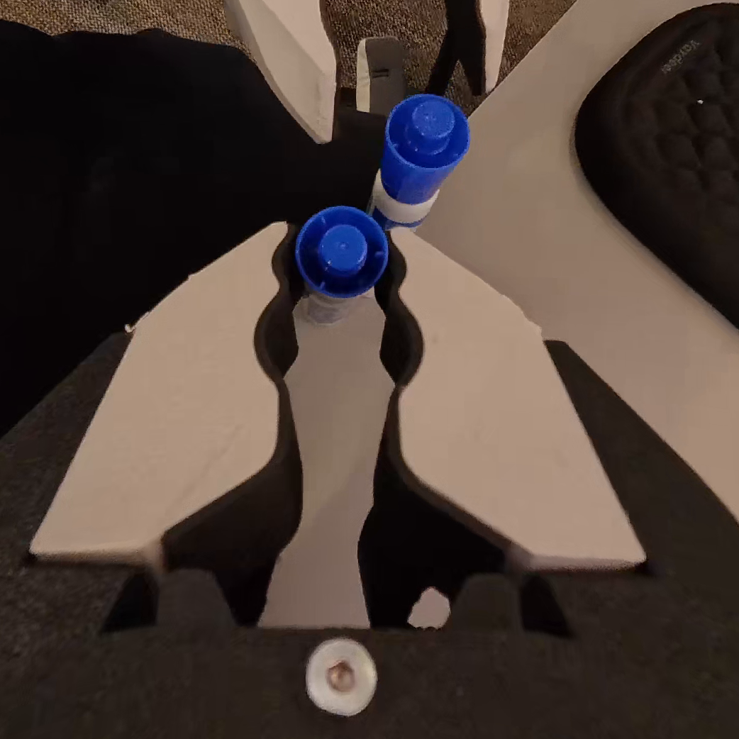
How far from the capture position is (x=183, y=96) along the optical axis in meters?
0.266

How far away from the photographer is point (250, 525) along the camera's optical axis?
0.235 ft

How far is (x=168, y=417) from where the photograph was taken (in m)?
0.078

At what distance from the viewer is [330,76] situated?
14.0cm

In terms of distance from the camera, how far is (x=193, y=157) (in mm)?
263

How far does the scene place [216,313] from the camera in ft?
0.312

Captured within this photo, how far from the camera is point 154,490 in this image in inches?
2.75

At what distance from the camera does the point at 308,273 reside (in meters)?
0.115

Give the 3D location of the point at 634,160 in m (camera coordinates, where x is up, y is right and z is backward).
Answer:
(0.088, 0.108, -0.231)

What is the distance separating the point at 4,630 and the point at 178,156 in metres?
0.250

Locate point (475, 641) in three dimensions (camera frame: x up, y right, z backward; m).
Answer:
(-0.024, 0.009, -0.057)

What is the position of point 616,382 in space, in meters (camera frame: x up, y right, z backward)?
(-0.002, 0.098, -0.239)

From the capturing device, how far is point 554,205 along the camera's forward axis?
245mm
